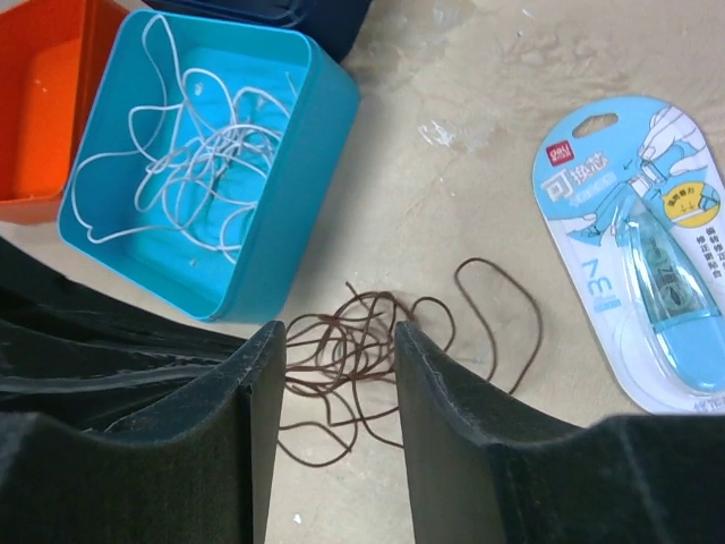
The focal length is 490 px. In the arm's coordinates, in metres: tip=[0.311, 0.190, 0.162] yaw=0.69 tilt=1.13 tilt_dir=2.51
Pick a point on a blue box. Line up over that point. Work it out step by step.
Blue box: pixel (249, 62)
Spot straight below the gripper: (466, 346)
Error right in the image ≈ -0.151 m
Error up in the image ≈ 0.217 m
Image right, in the arm's axes = (cos(yaw), sin(yaw)) = (cos(0.69), sin(0.69)) = (0.771, 0.637)
Image up, in the arm's axes = (-sin(yaw), cos(yaw)) = (-0.637, 0.771)
Move = error right × image right + error up × image up = -0.151 × (0.771, 0.637) + 0.217 × (-0.637, 0.771) = (-0.255, 0.071) m
Goal = tip + move = (0.311, 0.190) + (-0.255, 0.071) = (0.056, 0.261) m
Length of the move = √((-0.255)² + 0.071²) = 0.265 m
Lined up already (within 0.02 m)? 0.265 ≥ 0.02, so no
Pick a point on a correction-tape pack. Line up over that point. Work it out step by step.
Correction-tape pack: pixel (630, 189)
Spot straight below the gripper: (466, 346)
Error right in the image ≈ 0.089 m
Error up in the image ≈ 0.077 m
Image right, in the arm's axes = (cos(yaw), sin(yaw)) = (cos(0.69), sin(0.69)) = (0.771, 0.637)
Image up, in the arm's axes = (-sin(yaw), cos(yaw)) = (-0.637, 0.771)
Move = error right × image right + error up × image up = 0.089 × (0.771, 0.637) + 0.077 × (-0.637, 0.771) = (0.020, 0.116) m
Goal = tip + move = (0.311, 0.190) + (0.020, 0.116) = (0.331, 0.306) m
Length of the move = √(0.020² + 0.116²) = 0.118 m
Lined up already (within 0.02 m)? 0.118 ≥ 0.02, so no
